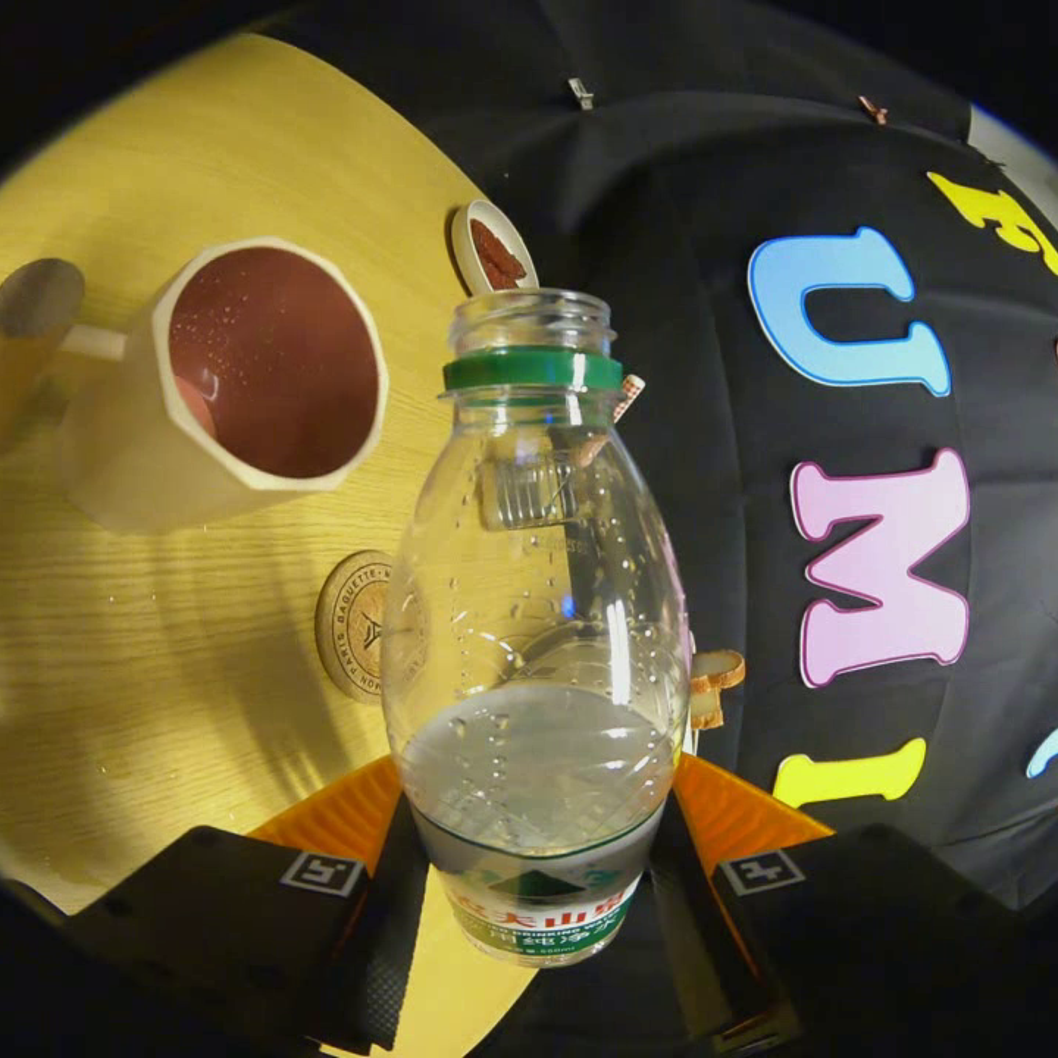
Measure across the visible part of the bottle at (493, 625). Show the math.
Real size ≈ 5.8 cm
Edges: (384, 625), (688, 625)
Size in the image = 688 − 384 = 304 px
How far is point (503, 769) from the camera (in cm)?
8.0
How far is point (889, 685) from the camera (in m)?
0.55
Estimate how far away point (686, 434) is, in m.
0.63
